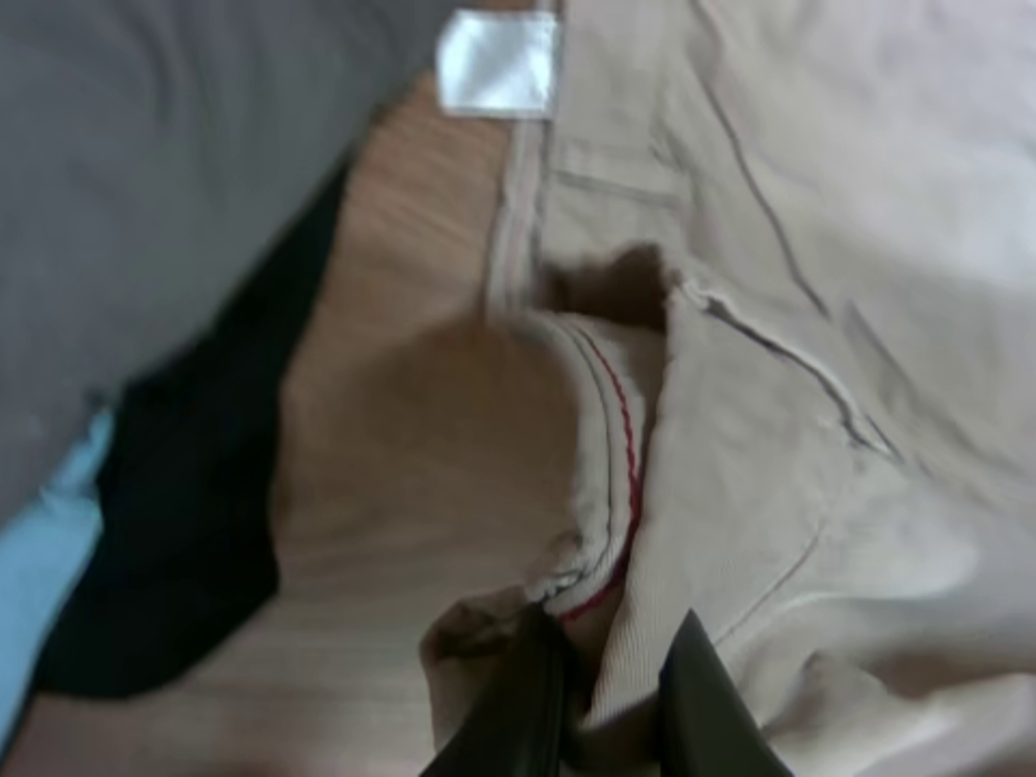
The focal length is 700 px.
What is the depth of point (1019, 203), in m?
0.309
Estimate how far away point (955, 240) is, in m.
0.303
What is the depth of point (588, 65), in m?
0.268
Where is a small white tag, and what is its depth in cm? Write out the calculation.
Position in the image: (497, 46)
Endpoints: (437, 62), (553, 66)
Span in pixels = √((553 - 437)² + (66 - 62)²) = 116 px
Actual span ≈ 4.3 cm
Distance = focal length × actual span / span in pixels = 700 × 4.3 / 116 = 25.9 cm
